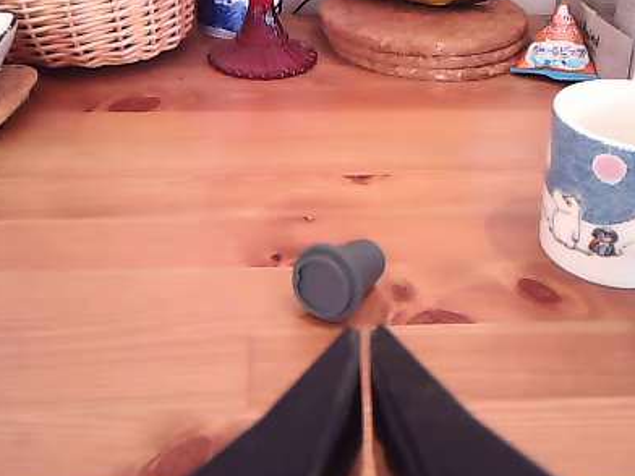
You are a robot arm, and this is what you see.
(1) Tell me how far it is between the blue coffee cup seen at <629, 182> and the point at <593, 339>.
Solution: It's about 77 mm.
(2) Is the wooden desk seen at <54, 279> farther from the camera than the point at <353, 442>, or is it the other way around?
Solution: The wooden desk seen at <54, 279> lies farther out.
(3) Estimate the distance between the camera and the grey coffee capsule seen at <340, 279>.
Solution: The camera is 337 mm from the grey coffee capsule seen at <340, 279>.
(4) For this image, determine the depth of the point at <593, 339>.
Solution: Around 350 mm.
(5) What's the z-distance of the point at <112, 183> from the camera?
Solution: Depth: 465 mm.
